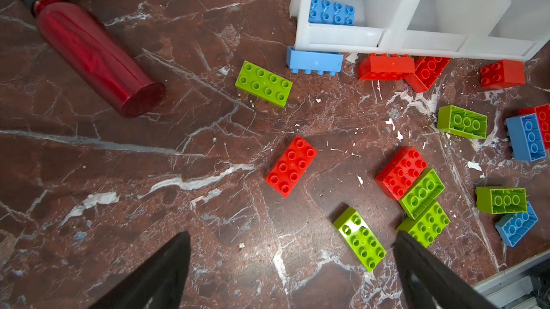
To line the gripper up with the lime green studded plastic brick seen at x=263, y=83, it needs to move 31 mm to the left.
The range from the camera to the red studded plastic brick seen at x=291, y=165 is 239 mm.
